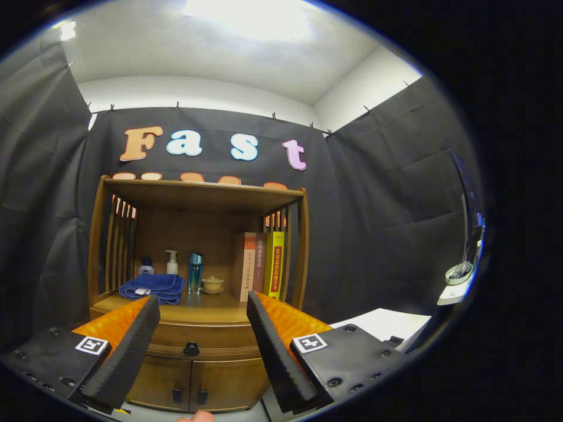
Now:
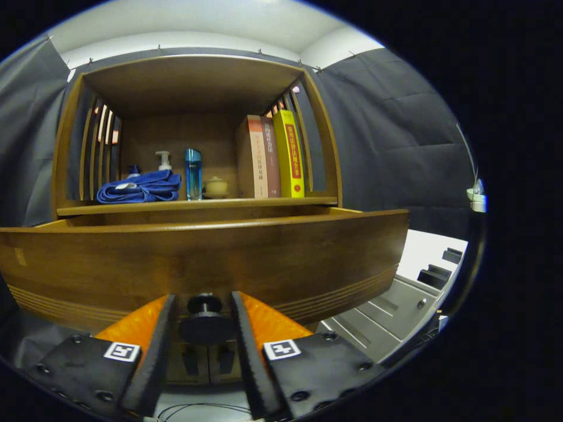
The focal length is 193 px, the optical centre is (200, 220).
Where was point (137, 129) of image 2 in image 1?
[151, 220]
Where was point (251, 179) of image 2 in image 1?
[239, 287]
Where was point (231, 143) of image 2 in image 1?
[230, 246]
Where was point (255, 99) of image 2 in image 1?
[258, 207]
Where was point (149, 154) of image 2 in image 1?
[160, 247]
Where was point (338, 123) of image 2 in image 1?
[338, 200]
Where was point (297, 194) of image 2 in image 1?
hidden
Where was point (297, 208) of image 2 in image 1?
hidden
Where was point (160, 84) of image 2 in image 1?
[176, 197]
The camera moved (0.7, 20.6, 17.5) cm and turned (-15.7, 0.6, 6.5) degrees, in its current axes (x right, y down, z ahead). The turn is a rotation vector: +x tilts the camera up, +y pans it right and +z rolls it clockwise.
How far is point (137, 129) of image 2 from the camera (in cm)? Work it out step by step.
Same point in image 1: (151, 220)
Lens distortion: too large to triangulate
Estimated depth ~ 64.5 cm
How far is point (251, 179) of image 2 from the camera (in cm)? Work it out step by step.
Same point in image 1: (239, 287)
Lens distortion: too large to triangulate
Estimated depth ~ 52.6 cm
